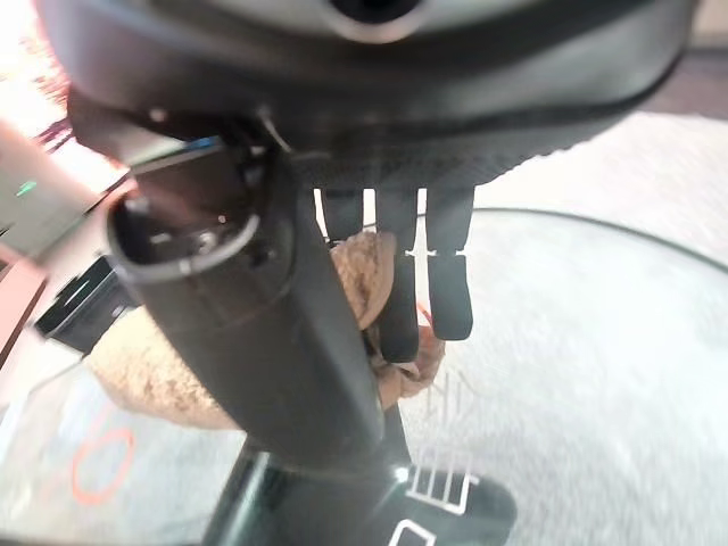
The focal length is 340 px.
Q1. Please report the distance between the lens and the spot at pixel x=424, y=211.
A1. Maybe 10.3 cm.

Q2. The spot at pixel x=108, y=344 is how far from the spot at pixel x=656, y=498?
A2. They're about 49.5 cm apart.

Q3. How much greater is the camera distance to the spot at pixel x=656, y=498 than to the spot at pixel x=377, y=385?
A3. 23.9 cm behind.

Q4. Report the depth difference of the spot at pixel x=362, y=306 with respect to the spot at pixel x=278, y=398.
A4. The spot at pixel x=362, y=306 is farther by 2.1 cm.

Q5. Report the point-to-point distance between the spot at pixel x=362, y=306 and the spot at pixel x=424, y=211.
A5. Best guess: 3.4 cm.

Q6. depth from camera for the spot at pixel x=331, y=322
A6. Close to 7.6 cm.

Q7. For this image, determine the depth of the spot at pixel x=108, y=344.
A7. It's roughly 15.5 cm from the lens.

